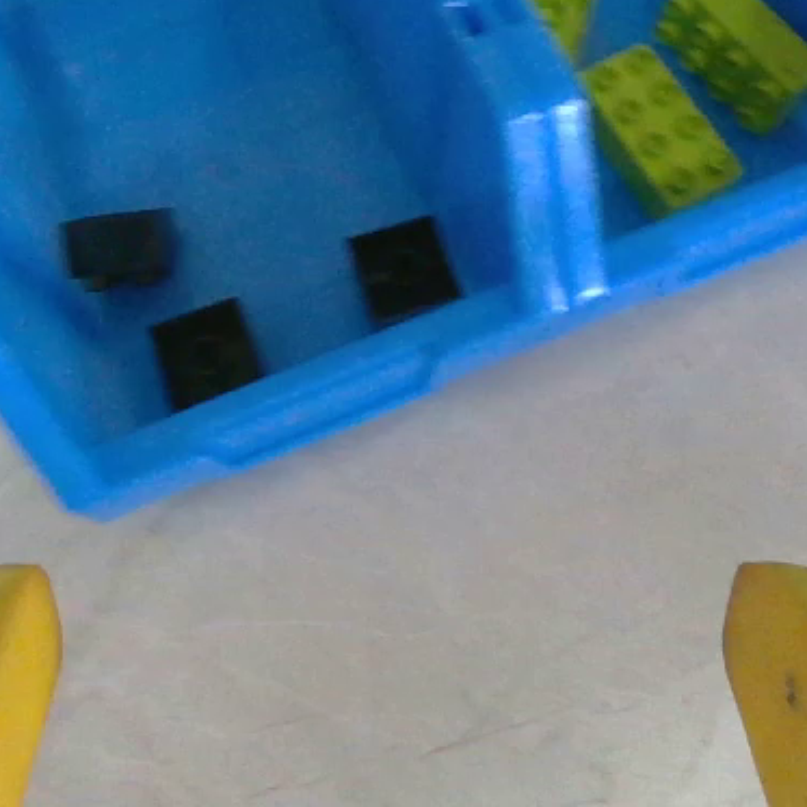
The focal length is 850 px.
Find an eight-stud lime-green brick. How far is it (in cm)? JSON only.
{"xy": [658, 137], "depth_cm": 30.6}
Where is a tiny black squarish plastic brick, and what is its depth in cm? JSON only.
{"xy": [115, 249], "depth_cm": 28.4}
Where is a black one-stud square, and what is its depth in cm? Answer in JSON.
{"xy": [403, 267], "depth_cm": 28.8}
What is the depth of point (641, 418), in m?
0.293
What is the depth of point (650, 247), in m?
0.256
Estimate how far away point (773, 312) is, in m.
0.307
